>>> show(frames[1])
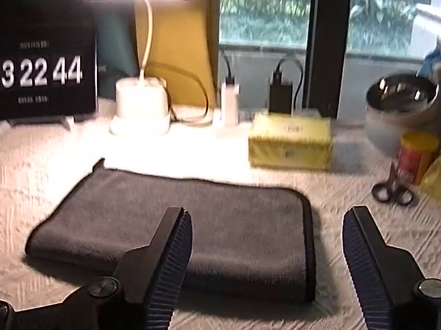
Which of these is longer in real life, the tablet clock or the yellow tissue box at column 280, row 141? tablet clock
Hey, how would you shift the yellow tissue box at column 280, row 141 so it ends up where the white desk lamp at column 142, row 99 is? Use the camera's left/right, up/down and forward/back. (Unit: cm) left: 23.4, up: 6.4 and forward: 10.0
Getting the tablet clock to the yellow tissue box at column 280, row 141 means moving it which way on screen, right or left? right
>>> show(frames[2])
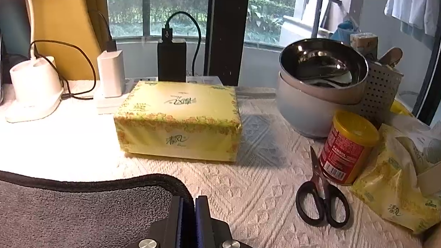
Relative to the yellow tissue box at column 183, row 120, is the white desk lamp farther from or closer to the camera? farther
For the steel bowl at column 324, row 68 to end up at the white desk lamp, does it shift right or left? left
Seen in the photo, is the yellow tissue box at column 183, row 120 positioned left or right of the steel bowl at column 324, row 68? left
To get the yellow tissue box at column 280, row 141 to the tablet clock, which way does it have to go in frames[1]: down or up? up
